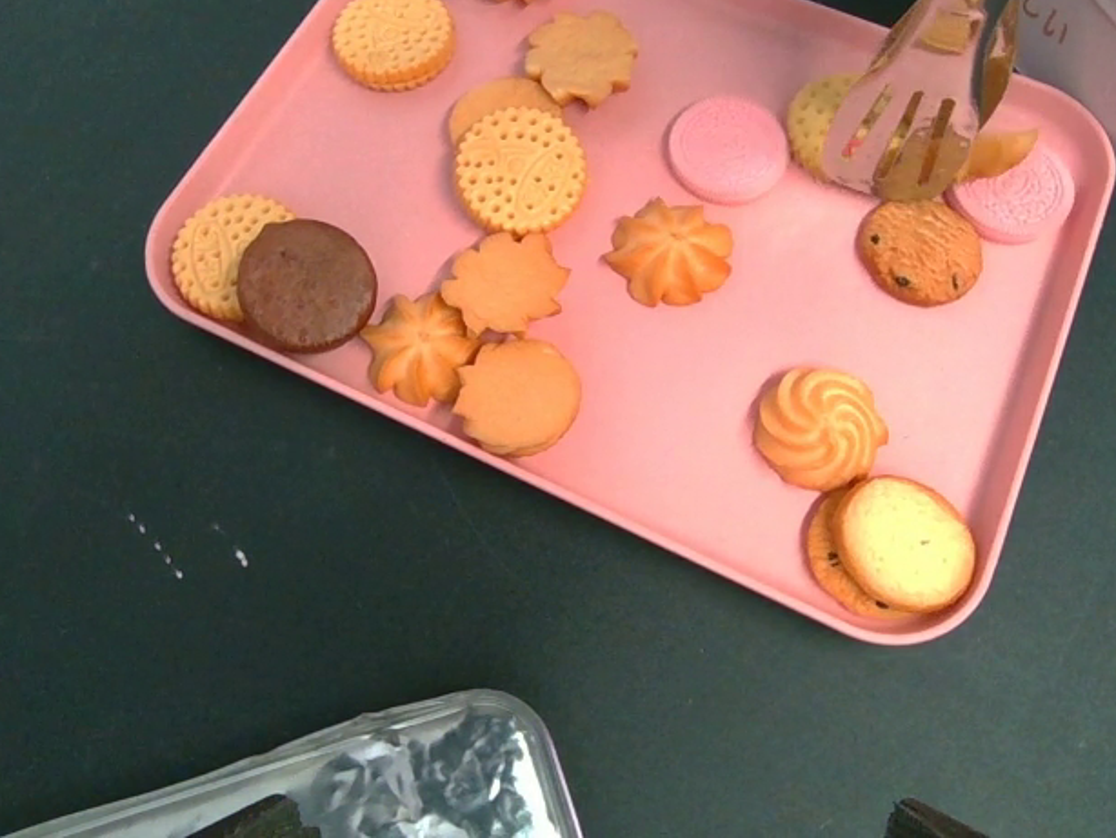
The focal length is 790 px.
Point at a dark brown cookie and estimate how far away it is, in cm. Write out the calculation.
Position in the image: (306, 266)
Edges: (239, 285), (377, 285)
Size in pixels = 377 − 239 = 138 px
Physical size ≈ 4.3 cm
Distance = focal length × physical size / size in pixels = 790 × 4.3 / 138 = 24.6 cm
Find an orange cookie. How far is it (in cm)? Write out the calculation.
Position in the image: (578, 60)
Edges: (526, 59), (635, 59)
Size in pixels = 635 − 526 = 109 px
Physical size ≈ 4.1 cm
Distance = focal length × physical size / size in pixels = 790 × 4.1 / 109 = 29.7 cm
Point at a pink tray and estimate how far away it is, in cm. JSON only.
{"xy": [333, 146], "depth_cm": 30.3}
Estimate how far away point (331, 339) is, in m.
0.259
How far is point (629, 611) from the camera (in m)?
0.247
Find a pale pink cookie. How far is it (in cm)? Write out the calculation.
Position in the image: (729, 148)
Edges: (667, 150), (787, 150)
Size in pixels = 787 − 667 = 120 px
Physical size ≈ 4.5 cm
Distance = focal length × physical size / size in pixels = 790 × 4.5 / 120 = 29.6 cm
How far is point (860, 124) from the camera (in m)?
0.272
